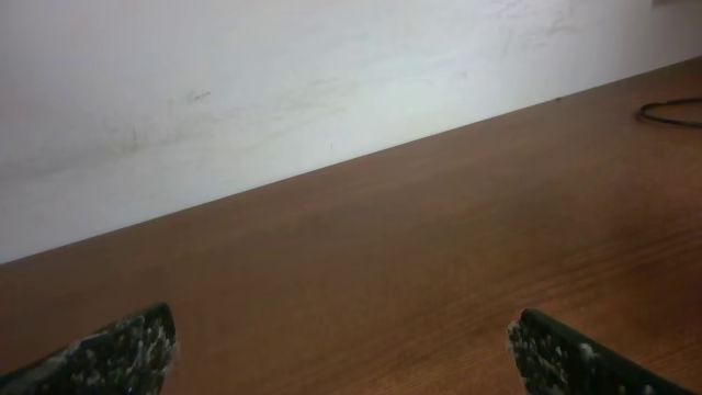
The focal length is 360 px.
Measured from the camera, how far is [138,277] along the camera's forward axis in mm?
454

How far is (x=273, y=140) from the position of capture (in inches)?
23.79

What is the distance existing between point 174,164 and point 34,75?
206 millimetres

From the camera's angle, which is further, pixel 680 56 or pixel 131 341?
pixel 680 56

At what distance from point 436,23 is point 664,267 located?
476mm

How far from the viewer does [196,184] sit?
1.966 feet

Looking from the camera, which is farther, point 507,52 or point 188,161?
point 507,52

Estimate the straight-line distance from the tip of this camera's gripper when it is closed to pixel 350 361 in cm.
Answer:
21.8

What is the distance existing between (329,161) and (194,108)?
0.237 m

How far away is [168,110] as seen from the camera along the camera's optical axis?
0.541 m

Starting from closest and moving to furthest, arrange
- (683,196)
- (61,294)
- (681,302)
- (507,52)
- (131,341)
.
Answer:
(131,341) → (681,302) → (683,196) → (61,294) → (507,52)

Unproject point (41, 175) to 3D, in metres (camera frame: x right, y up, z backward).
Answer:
(-0.467, 0.035, -0.529)

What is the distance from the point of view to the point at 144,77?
0.516 m

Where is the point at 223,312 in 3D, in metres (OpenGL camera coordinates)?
(-0.134, -0.118, -0.369)

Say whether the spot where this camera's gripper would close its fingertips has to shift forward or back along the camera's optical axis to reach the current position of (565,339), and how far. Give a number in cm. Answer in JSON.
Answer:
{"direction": "back", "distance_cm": 1.9}

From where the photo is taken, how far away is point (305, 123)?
0.607 m

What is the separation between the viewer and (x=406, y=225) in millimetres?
441

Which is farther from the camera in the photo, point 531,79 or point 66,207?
point 531,79

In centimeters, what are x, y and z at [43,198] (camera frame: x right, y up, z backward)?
(-47.5, 0.0, -54.3)

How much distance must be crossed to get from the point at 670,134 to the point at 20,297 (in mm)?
924

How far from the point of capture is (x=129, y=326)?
75 millimetres

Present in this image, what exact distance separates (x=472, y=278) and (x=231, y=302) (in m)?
0.250

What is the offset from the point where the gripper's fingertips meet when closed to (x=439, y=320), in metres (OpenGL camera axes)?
(0.077, -0.072, -0.212)

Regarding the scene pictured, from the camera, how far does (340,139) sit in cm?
63.7

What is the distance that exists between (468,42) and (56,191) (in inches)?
28.31

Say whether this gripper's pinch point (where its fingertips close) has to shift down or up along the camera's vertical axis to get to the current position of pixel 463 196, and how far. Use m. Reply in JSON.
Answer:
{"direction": "up", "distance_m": 0.036}

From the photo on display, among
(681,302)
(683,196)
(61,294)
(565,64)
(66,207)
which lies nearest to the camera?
(681,302)
